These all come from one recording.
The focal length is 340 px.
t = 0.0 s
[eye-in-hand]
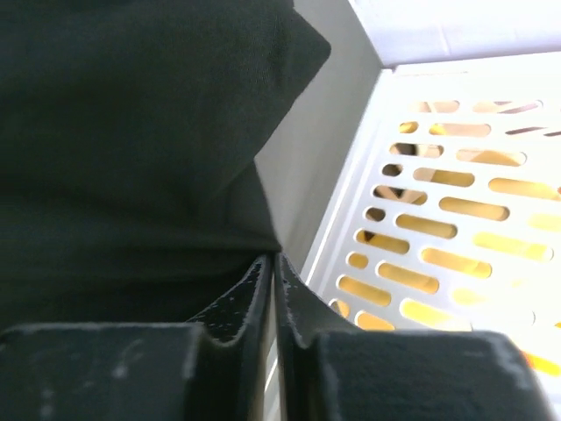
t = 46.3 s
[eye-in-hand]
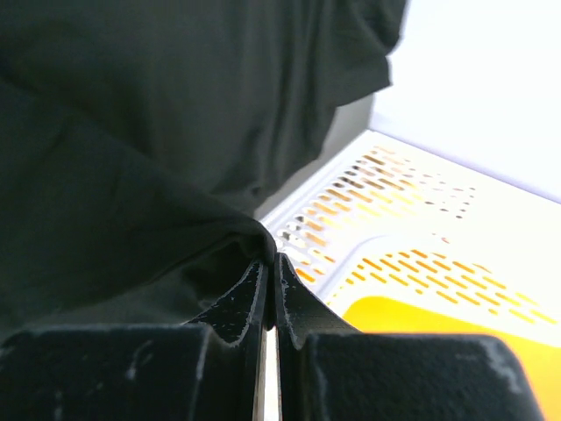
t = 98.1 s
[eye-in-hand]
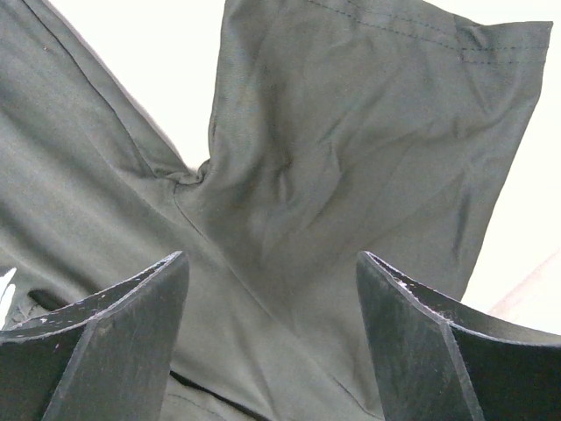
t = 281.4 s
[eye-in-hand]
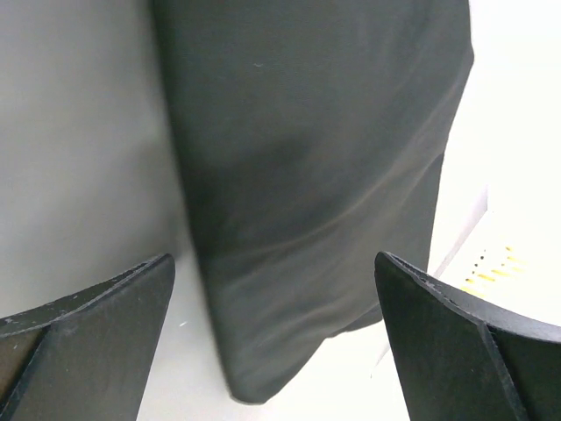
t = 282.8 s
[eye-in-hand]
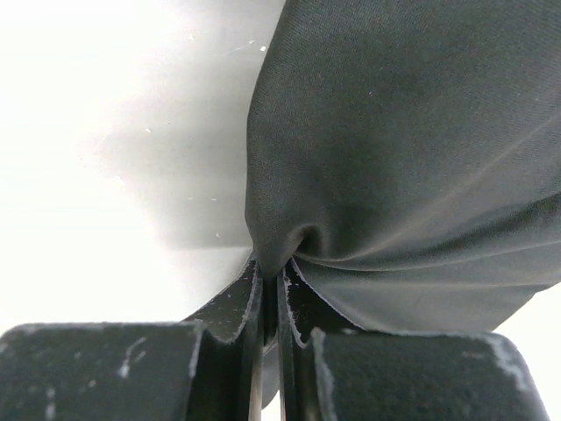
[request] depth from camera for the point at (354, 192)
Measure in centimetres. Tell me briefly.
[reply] Looks like 13.2 centimeters.
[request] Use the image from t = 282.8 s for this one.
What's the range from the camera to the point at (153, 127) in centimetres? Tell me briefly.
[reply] Close to 11.1 centimeters.
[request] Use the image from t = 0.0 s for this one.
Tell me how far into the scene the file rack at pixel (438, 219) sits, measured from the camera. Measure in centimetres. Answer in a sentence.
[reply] I'd say 15.3 centimeters.
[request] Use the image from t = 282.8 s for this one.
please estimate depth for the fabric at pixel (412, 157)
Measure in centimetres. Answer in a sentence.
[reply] I'd estimate 12.8 centimeters.
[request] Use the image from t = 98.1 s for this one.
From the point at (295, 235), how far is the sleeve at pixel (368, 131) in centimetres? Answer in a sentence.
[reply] The distance is about 6.5 centimeters.
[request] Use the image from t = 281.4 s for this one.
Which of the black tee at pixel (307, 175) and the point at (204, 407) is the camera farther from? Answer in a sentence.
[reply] The point at (204, 407) lies farther out.
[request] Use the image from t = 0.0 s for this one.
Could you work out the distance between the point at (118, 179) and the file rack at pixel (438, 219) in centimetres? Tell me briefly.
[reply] About 13.2 centimeters, straight-line.
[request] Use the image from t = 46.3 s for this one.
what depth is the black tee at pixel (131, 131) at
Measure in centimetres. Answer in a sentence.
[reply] That's 16.1 centimeters.
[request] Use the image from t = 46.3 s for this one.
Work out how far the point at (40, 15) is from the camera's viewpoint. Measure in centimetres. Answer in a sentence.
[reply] The camera is 11.4 centimeters from the point at (40, 15).
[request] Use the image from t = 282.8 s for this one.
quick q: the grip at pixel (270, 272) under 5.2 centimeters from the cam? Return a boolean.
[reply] False
